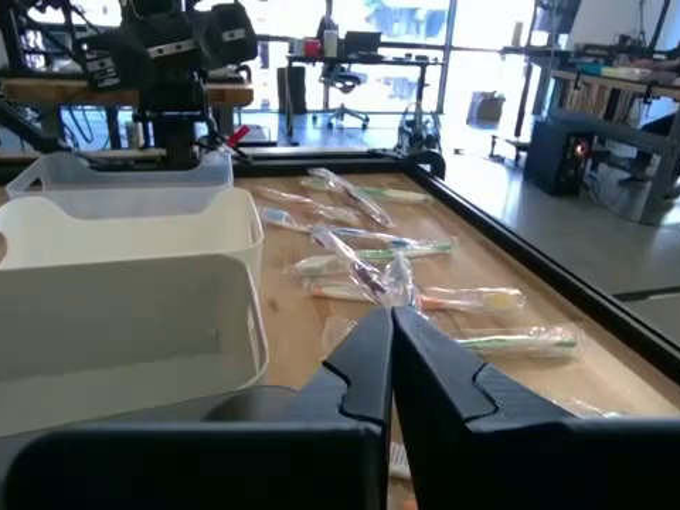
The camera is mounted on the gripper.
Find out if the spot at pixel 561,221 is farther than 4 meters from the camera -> No.
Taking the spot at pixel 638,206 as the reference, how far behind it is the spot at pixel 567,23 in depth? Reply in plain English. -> The additional distance from the camera to the spot at pixel 567,23, beyond the spot at pixel 638,206, is 0.74 meters.
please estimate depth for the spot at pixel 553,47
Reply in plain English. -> From the viewpoint of this photo, the spot at pixel 553,47 is 3.70 meters away.
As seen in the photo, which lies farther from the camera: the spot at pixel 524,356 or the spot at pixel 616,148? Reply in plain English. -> Of the spot at pixel 524,356 and the spot at pixel 616,148, the more distant from the viewpoint is the spot at pixel 616,148.
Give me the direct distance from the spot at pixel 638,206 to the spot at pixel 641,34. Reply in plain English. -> The distance of the spot at pixel 638,206 from the spot at pixel 641,34 is about 1.58 meters.
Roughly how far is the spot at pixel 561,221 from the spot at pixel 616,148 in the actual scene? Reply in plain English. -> As the crow flies, the spot at pixel 561,221 to the spot at pixel 616,148 is 0.99 meters.
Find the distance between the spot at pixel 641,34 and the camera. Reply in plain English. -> The estimated depth of the spot at pixel 641,34 from the camera is 3.64 meters.
